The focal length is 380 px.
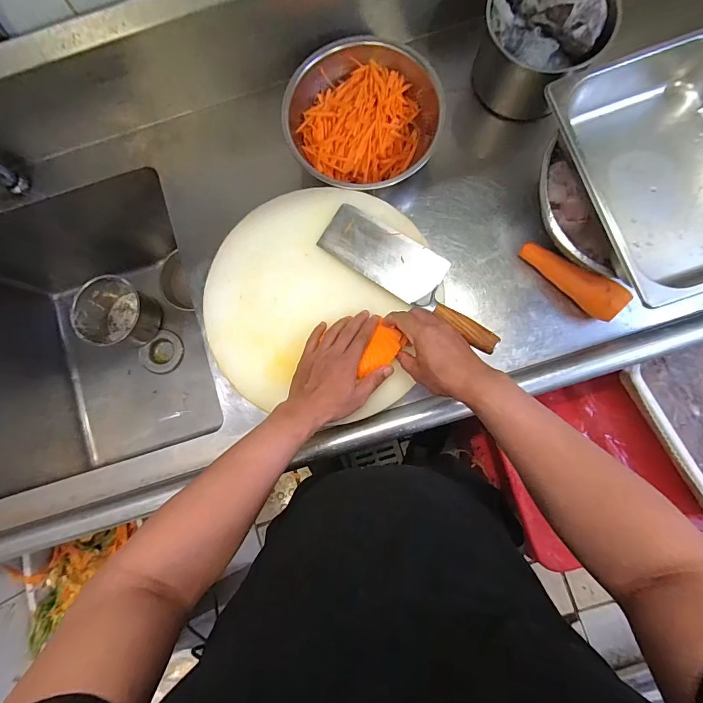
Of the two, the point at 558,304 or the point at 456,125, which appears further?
the point at 456,125

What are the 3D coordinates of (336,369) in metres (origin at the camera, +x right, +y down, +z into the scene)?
(-0.020, 0.023, 0.500)

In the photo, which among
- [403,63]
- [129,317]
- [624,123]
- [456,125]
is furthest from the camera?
[129,317]

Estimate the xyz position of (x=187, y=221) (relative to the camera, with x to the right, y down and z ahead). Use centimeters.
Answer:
(-29.9, -23.7, 69.0)

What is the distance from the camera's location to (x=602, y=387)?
0.913 m

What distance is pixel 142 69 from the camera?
60.4 centimetres

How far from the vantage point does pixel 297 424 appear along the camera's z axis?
469mm

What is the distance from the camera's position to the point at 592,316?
1.952ft

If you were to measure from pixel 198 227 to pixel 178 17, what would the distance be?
299mm

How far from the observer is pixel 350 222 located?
0.574 meters

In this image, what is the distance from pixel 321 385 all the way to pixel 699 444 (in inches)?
33.66

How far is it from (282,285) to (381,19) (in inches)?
20.72

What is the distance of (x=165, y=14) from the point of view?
1.744 feet

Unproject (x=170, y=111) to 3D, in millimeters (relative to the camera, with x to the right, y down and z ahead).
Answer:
(-330, -438, 689)

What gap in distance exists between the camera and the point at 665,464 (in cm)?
82.6

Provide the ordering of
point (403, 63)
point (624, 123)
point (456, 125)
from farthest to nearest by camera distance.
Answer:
point (456, 125) → point (403, 63) → point (624, 123)

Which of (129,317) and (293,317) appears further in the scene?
(129,317)

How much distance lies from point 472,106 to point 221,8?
46.3 centimetres

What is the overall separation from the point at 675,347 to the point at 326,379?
0.550m

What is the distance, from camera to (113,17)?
518 millimetres

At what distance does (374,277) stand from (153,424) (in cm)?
75.9

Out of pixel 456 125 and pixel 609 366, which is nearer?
pixel 609 366

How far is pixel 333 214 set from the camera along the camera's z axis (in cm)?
58.3
